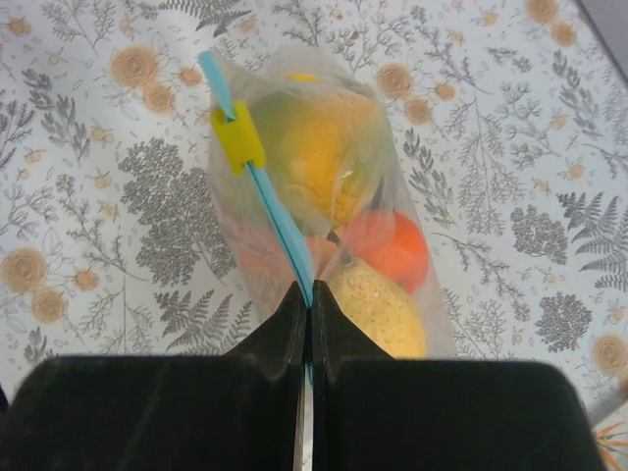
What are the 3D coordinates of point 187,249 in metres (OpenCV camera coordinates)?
(-0.119, 0.009, 0.364)

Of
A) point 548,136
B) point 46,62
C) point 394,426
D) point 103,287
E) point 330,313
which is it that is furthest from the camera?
point 548,136

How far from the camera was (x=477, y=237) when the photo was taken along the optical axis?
1.285 feet

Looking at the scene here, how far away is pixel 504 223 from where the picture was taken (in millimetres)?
396

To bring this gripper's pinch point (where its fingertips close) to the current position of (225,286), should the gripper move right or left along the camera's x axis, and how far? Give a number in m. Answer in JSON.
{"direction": "left", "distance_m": 0.082}

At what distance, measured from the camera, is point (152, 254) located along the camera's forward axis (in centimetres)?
36.0

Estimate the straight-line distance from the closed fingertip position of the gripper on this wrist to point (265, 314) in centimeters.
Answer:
22.3

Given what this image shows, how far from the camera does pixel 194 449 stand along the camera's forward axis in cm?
2.9

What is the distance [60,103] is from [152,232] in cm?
15.7

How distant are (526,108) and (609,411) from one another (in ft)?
1.06

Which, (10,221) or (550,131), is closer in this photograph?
(10,221)

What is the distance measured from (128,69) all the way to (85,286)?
21.6 centimetres

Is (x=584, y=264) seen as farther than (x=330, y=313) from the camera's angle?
Yes

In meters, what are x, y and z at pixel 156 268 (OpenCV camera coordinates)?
(-0.147, 0.027, 0.359)

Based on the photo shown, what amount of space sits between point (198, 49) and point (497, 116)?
0.32 metres

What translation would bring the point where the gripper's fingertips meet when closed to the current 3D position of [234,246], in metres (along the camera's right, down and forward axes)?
(-0.074, -0.013, 0.213)

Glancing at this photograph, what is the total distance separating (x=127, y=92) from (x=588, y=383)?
0.54 m

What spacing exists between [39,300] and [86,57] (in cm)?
24.0

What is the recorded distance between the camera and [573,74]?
0.43 m

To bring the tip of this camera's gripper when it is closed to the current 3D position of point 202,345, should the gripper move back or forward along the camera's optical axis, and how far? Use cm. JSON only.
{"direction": "forward", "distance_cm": 20.5}

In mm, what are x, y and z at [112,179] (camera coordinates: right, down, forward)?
(-193, -58, 366)

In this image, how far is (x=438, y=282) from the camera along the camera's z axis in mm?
382

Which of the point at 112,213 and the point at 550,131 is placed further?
the point at 550,131

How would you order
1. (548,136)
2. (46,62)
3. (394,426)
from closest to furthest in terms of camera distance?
(394,426), (46,62), (548,136)

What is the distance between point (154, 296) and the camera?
1.166ft

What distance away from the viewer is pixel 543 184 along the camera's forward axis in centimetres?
40.6

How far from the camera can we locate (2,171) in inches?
14.08
